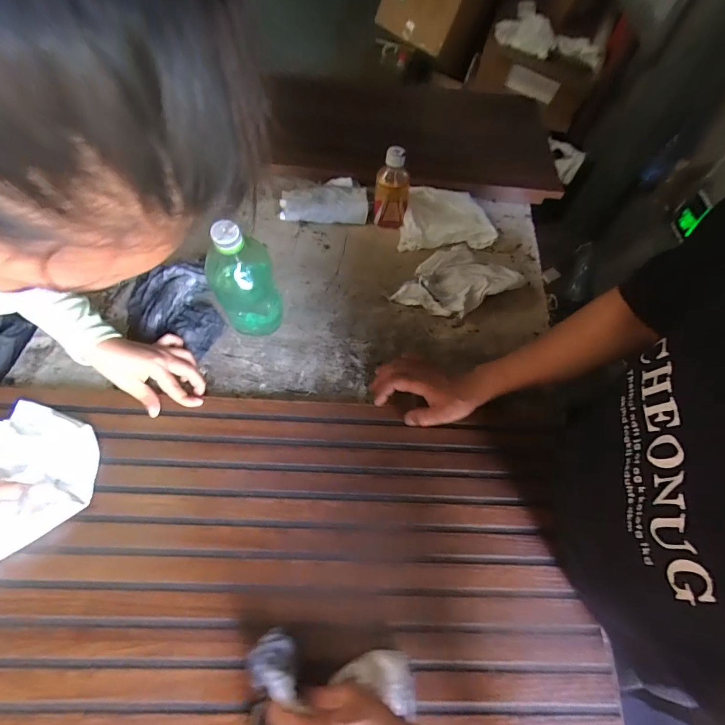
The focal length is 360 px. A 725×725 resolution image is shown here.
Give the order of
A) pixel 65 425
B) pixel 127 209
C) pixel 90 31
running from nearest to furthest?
1. pixel 90 31
2. pixel 127 209
3. pixel 65 425

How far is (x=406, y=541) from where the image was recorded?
0.424m

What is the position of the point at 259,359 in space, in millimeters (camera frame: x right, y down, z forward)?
(-151, -5, 546)

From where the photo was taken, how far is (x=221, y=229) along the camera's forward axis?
0.388 metres

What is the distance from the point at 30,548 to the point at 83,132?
465 millimetres

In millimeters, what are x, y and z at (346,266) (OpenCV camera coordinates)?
(-26, -171, 647)

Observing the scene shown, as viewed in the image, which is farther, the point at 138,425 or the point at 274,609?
the point at 138,425

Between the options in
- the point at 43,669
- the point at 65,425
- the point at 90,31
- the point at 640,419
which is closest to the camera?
the point at 90,31

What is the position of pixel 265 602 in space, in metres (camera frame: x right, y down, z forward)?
(-0.102, 0.254, 0.392)

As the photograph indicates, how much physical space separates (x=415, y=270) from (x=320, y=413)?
31.7 cm

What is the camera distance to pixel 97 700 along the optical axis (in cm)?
35.1

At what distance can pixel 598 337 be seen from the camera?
15.98 inches

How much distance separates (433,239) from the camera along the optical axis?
67.7 cm

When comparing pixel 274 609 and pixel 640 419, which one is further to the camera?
pixel 274 609

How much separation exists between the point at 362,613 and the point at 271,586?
0.335 ft

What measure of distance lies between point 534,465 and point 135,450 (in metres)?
0.505

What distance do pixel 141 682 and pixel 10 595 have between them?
168 mm

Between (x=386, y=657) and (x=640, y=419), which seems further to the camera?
(x=386, y=657)

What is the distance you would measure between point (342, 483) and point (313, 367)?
0.177 metres

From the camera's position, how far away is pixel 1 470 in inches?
16.98

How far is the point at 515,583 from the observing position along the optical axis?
40.8 cm

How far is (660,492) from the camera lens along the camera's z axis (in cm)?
23.4

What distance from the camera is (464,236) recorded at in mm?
694
